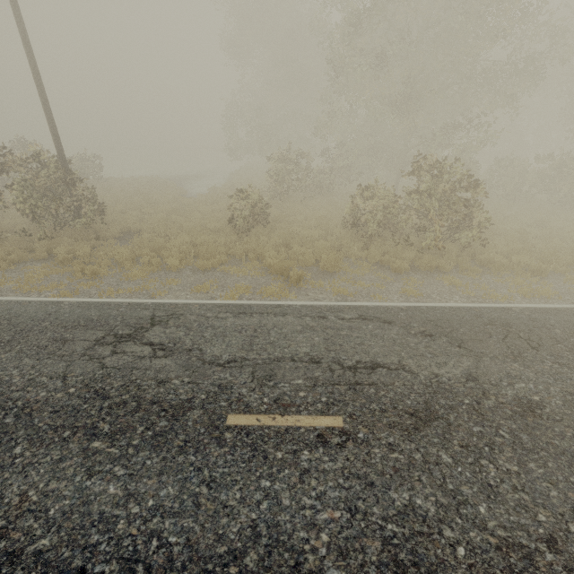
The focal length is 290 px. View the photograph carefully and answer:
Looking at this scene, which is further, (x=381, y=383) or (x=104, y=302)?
(x=104, y=302)

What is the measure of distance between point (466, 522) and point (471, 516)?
4.1 inches

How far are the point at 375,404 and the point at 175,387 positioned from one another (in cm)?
335

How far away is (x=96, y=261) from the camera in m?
9.80

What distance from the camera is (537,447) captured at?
13.2ft

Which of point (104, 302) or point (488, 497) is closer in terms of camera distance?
point (488, 497)

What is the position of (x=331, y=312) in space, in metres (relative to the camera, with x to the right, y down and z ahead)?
(1.11, 0.64, 7.16)

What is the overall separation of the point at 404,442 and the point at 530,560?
152 centimetres

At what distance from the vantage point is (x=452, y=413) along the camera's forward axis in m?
4.48

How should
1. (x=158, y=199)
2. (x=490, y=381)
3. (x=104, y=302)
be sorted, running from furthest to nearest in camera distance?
(x=158, y=199), (x=104, y=302), (x=490, y=381)

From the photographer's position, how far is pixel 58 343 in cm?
595

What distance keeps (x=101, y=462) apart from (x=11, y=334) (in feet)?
14.7

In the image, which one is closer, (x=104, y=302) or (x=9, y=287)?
(x=104, y=302)

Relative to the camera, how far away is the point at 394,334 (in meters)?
6.30

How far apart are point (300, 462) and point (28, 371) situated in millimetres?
5160

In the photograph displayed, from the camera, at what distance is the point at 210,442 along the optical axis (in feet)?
13.3

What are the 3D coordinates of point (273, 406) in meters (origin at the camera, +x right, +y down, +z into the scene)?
(-0.21, 1.91, 4.59)

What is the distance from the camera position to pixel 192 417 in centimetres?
440

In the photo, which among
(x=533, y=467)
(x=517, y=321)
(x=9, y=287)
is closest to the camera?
(x=533, y=467)

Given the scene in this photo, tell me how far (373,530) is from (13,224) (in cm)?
1851

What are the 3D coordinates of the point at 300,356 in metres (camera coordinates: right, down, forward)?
(0.27, 1.37, 5.64)

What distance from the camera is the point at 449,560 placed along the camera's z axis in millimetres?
2967

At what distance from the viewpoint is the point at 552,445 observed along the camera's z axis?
4.05 m
